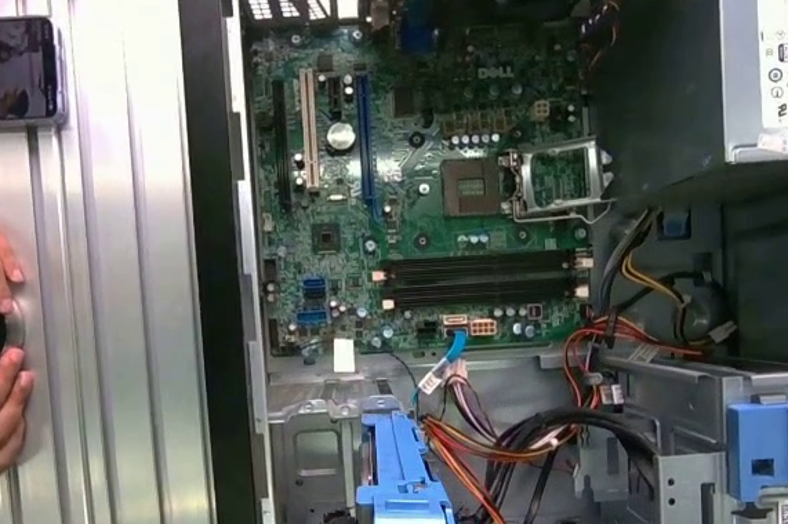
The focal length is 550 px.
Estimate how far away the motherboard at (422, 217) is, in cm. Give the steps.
Real size ~ 22.9 cm
Opposite edges: (414, 37), (428, 349)
Size in the image = sqrt((428 - 414)**2 + (349 - 37)**2) = 312 px
Distance from the camera = focal length * real size / size in the image = 550 * 22.9 / 312 = 40.4 cm
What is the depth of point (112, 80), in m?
0.42
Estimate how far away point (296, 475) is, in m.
0.43
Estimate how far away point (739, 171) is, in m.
0.28
